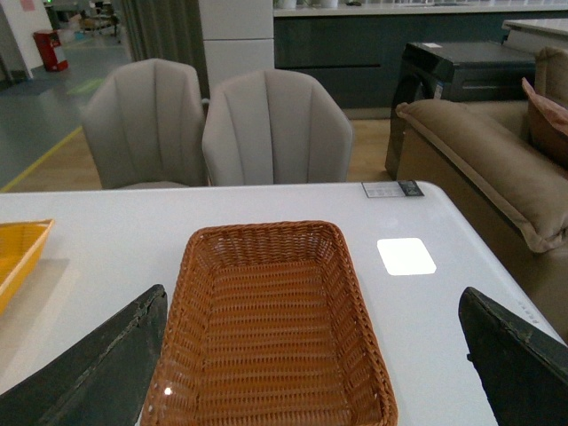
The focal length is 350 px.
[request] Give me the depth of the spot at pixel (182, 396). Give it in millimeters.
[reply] 388 mm or so.
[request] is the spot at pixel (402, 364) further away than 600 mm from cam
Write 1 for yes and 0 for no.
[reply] 0
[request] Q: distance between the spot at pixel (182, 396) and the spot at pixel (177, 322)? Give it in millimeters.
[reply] 84 mm or so.
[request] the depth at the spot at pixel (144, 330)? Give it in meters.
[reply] The spot at pixel (144, 330) sits about 0.084 m away.
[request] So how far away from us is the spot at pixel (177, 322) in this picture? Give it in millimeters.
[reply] I'd estimate 433 mm.
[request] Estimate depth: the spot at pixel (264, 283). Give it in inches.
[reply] Somewhere near 22.1 in.
